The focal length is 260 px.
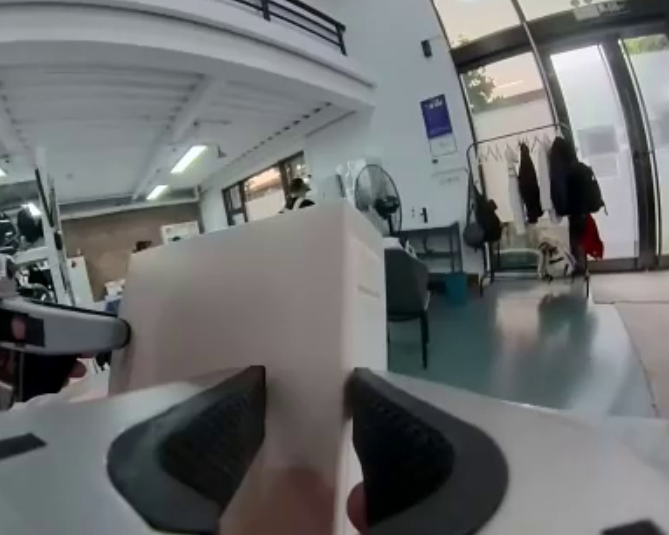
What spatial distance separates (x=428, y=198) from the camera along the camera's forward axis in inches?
113.12

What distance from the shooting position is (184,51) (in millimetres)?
1260

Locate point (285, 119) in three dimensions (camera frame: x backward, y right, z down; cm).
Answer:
(-347.0, -69.9, -216.5)

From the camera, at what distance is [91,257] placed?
425.5 cm

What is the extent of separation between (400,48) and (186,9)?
2.443 metres

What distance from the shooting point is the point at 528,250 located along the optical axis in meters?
2.456

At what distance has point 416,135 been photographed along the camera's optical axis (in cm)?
275.2

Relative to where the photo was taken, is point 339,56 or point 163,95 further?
point 339,56

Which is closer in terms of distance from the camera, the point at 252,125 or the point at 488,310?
the point at 488,310

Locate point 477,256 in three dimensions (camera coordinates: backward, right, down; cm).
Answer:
(-269.7, 154.5, -10.0)

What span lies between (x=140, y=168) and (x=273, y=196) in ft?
8.243

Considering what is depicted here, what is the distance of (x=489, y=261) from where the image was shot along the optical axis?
272.0 cm

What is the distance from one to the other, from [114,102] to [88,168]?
2055 millimetres

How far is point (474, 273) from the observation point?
9.044 feet

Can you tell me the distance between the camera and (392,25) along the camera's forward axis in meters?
2.450

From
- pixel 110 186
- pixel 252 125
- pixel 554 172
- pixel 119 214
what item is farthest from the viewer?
pixel 119 214

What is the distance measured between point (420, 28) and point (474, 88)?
943 millimetres

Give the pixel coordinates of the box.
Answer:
[255,303]
